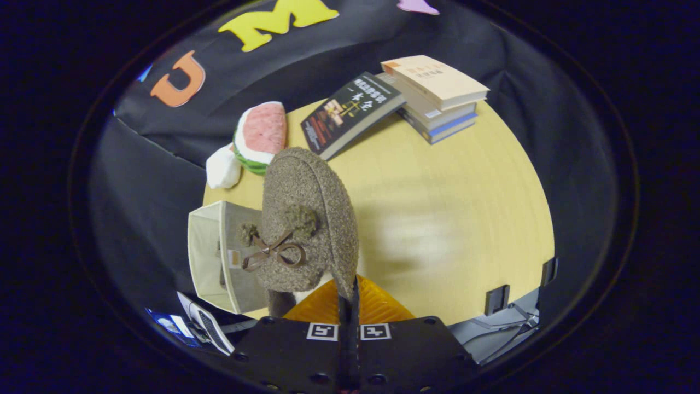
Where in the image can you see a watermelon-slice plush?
x=261, y=137

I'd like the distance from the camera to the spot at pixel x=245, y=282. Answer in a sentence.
As far as I can tell, the spot at pixel x=245, y=282 is 26.2cm from the camera.

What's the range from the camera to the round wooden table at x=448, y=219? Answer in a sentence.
The picture puts the round wooden table at x=448, y=219 at a depth of 31.4cm.

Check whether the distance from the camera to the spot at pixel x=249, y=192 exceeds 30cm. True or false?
true

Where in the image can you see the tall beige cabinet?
There isn't a tall beige cabinet in this view.

